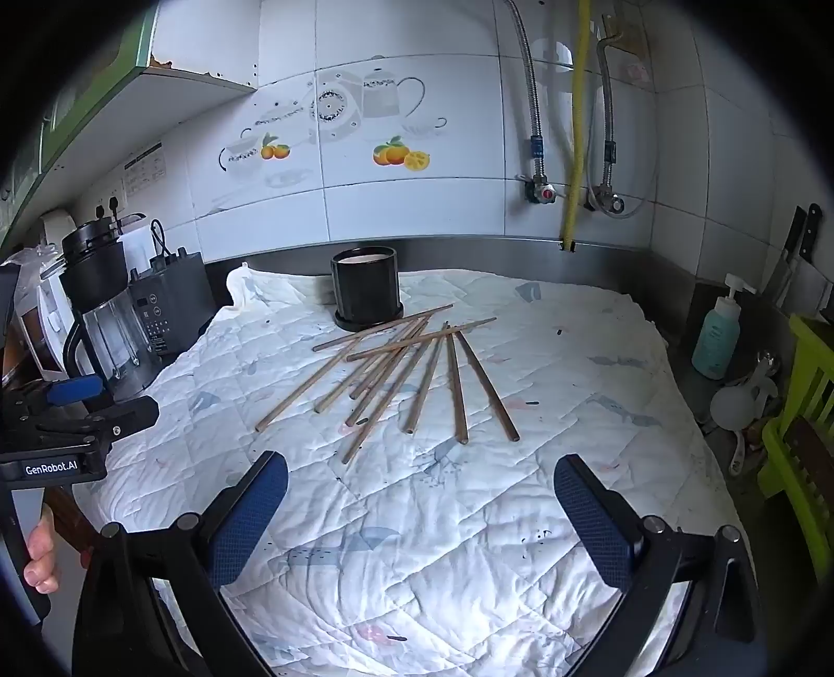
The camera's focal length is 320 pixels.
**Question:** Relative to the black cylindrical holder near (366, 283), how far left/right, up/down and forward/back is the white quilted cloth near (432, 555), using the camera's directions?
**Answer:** 8.7 cm right, then 25.2 cm down, then 25.4 cm back.

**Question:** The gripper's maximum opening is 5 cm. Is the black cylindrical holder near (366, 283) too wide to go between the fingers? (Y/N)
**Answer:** Y.

